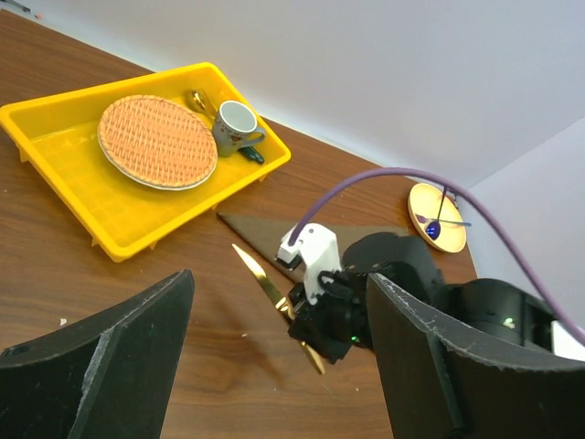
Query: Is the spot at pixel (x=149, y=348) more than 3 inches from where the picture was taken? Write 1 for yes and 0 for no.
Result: 1
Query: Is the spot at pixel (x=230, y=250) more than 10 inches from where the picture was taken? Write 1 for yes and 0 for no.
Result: 1
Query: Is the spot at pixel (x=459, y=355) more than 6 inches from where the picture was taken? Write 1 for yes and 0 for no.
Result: 0
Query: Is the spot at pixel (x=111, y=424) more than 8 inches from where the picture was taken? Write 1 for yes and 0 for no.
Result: 0
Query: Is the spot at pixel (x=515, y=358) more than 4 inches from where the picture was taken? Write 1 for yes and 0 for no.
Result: 0
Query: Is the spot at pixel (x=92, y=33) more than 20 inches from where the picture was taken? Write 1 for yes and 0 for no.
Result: 1
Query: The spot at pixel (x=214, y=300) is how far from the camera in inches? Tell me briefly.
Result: That's 20.8 inches.
